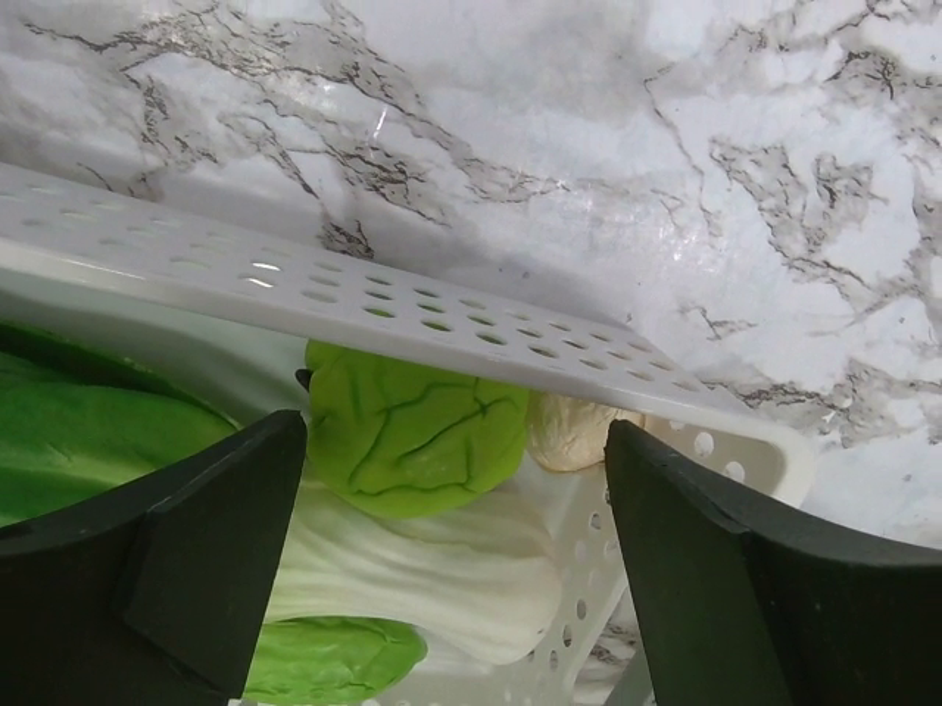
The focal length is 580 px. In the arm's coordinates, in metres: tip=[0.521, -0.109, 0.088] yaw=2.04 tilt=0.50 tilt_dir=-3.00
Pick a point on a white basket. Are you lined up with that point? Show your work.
White basket: pixel (112, 271)
Where the gripper would land: (449, 429)
Error right in the picture ≈ -0.063 m
Error up in the picture ≈ 0.050 m
Picture right, in the arm's axes = (cos(yaw), sin(yaw)) = (cos(2.04), sin(2.04)) = (-0.452, 0.892)
Picture up, in the arm's axes = (-sin(yaw), cos(yaw)) = (-0.892, -0.452)
Move = error right * picture right + error up * picture up = -0.063 * (-0.452, 0.892) + 0.050 * (-0.892, -0.452) = (-0.016, -0.079) m
New position = tip + move = (0.521, -0.109) + (-0.016, -0.079) = (0.505, -0.188) m
Distance to move = sqrt((-0.016)^2 + (-0.079)^2) = 0.081 m
Lined up (within 0.02 m)? 0.081 >= 0.02, so no
